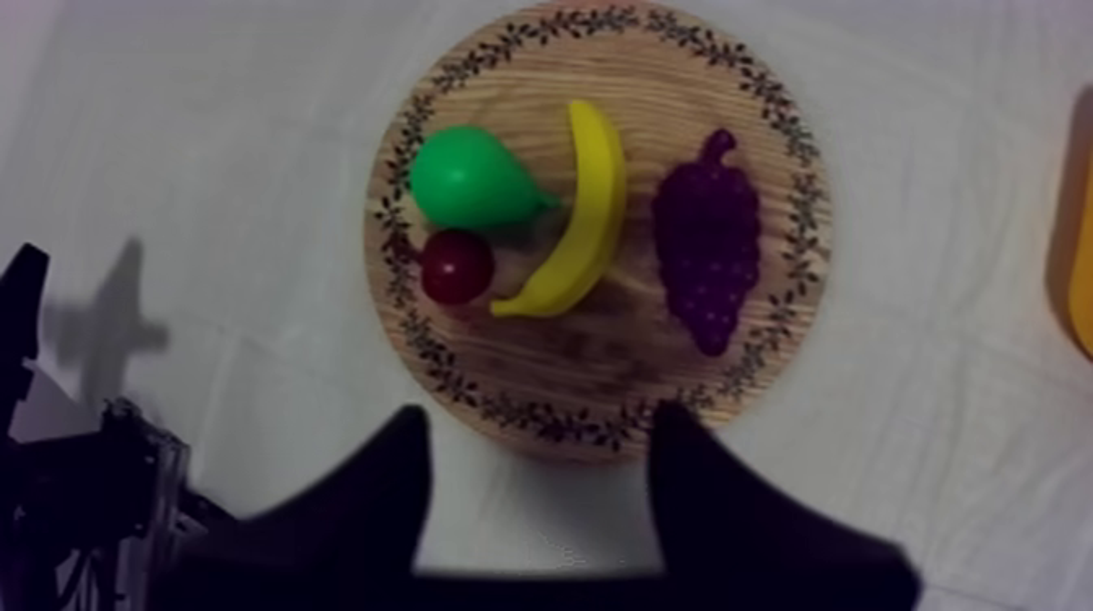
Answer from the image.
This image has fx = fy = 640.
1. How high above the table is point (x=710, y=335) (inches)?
1.3 inches
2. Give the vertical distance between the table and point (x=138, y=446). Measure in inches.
1.4 inches
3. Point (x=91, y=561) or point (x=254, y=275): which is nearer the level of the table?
point (x=254, y=275)
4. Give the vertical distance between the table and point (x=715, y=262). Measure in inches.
1.8 inches
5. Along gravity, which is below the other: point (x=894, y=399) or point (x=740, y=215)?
point (x=894, y=399)
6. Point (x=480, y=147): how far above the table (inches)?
1.8 inches
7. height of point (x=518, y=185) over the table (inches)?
1.2 inches
